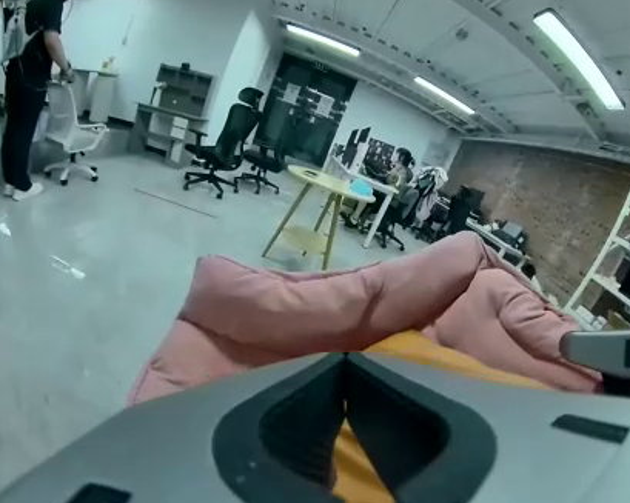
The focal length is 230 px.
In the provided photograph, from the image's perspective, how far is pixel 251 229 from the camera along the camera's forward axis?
2.03m

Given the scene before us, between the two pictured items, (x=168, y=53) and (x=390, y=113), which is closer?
(x=168, y=53)

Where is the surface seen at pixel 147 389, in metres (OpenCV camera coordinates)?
(-0.328, 0.268, 0.370)

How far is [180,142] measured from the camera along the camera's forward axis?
101.89 inches

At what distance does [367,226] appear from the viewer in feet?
10.22

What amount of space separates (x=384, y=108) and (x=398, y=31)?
1.77 m

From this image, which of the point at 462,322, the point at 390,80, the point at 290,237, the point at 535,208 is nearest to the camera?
the point at 462,322

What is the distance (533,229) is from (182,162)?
511.7cm

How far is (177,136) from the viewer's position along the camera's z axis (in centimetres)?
254.1

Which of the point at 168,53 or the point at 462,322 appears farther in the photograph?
the point at 168,53

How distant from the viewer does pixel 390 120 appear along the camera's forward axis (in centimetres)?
422.2

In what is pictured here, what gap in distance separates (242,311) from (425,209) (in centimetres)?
293.3

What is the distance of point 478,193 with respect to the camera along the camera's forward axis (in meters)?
3.54

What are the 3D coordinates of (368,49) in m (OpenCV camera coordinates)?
(0.790, -3.193, 2.892)

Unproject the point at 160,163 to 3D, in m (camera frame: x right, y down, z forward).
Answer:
(-2.033, -1.120, 2.680)

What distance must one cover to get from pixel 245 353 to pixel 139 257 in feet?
3.82

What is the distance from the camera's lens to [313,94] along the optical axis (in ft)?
13.28

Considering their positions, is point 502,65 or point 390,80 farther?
point 390,80

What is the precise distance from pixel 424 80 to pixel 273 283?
4158 mm

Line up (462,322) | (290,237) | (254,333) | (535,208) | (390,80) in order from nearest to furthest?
1. (462,322)
2. (254,333)
3. (290,237)
4. (535,208)
5. (390,80)

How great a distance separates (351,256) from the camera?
2.30m

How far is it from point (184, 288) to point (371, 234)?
6.322ft

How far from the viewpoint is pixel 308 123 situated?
4251 millimetres
